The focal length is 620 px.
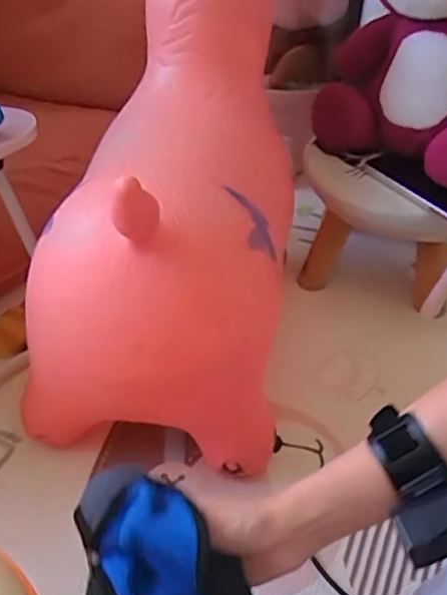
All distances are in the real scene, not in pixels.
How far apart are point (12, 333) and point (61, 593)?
1.070ft

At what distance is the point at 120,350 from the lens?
19.92 inches

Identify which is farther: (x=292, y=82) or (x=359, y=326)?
(x=292, y=82)

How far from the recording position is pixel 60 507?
62.3cm

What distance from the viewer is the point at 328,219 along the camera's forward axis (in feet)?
2.78

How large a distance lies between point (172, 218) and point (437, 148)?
15.82 inches

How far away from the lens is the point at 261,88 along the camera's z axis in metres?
0.85

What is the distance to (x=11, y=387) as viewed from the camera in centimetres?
73.2

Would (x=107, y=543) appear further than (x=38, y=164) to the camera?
No

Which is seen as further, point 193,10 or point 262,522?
point 193,10

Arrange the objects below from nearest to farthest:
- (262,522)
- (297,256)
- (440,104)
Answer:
(262,522) < (440,104) < (297,256)

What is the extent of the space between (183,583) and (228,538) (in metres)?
0.04

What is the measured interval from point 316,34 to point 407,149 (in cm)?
31.1

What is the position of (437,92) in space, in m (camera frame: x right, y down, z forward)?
(0.267, -0.255, 0.766)

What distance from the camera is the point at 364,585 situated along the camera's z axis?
22.26 inches

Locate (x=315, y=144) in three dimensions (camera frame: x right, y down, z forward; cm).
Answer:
(12.7, -21.0, 85.4)

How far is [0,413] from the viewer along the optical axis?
0.70 meters

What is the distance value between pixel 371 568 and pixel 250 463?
15.2cm

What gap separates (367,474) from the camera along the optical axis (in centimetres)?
39.4

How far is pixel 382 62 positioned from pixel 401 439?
22.79 inches

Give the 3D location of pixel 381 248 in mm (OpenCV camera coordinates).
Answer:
(236, -72, 915)

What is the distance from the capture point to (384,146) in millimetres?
813

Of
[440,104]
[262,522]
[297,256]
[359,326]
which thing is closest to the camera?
[262,522]
